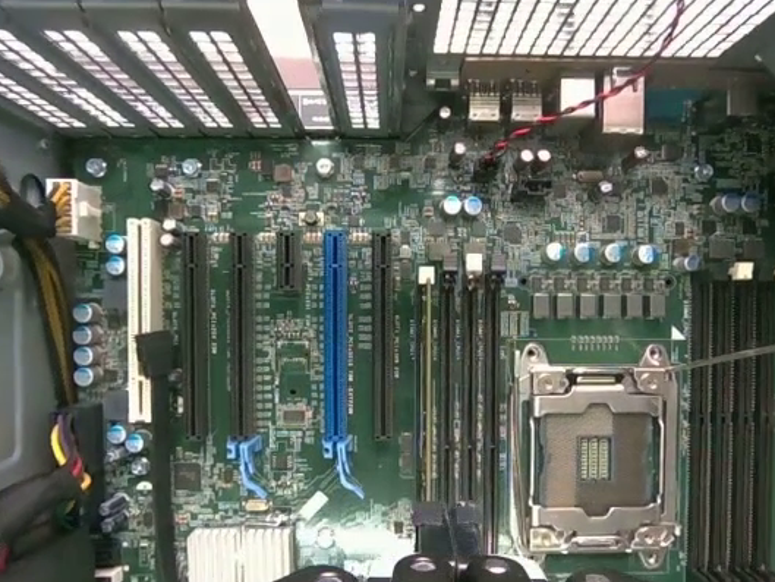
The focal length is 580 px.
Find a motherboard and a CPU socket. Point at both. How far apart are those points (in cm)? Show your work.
Motherboard: pixel (437, 315), depth ≈ 25.8 cm
CPU socket: pixel (596, 425), depth ≈ 25.9 cm
Offset in the image plane ≈ 8.7 cm
Depth offset = 25.9 − 25.8 = 0.1 cm
Straight-line distance = √(offset in the image plane² + depth offset²) = √(8.7² + 0.1²) = 8.7 cm
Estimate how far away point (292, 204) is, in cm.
25.6
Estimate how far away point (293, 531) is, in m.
0.26
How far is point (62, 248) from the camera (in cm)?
24.2
